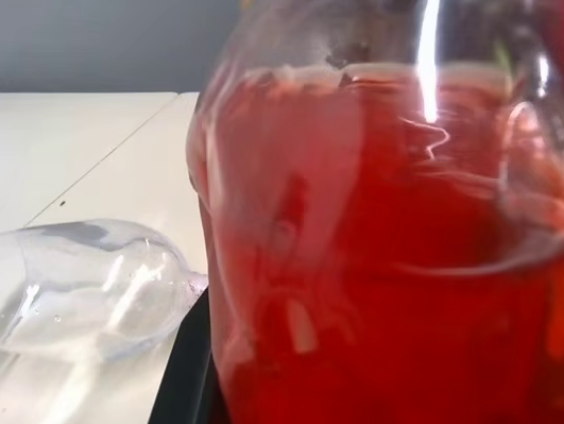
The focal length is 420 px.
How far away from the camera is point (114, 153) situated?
428mm

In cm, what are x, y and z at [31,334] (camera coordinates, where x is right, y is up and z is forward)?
(-13.2, -6.5, 22.9)

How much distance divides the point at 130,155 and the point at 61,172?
0.209ft

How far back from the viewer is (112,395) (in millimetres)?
200

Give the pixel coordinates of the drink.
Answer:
(410, 291)

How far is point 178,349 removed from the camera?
0.070 metres

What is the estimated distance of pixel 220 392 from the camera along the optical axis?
0.065 metres

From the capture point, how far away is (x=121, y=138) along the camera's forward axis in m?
0.457

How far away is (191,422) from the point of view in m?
0.060

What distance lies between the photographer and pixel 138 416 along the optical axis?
191 millimetres

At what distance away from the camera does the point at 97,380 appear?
0.207 metres

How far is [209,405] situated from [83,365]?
18.2cm

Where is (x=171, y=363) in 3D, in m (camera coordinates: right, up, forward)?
(-0.017, -0.024, 0.068)
